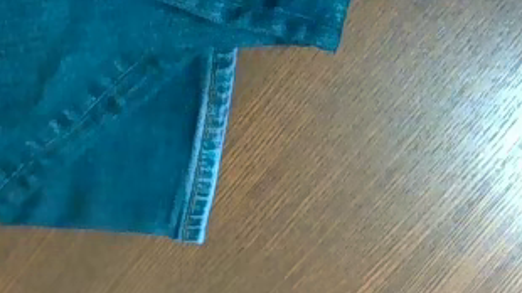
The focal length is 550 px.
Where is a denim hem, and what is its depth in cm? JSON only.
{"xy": [204, 172], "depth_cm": 28.6}
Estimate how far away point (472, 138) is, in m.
0.292
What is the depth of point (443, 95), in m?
0.288
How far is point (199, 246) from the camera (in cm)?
30.3
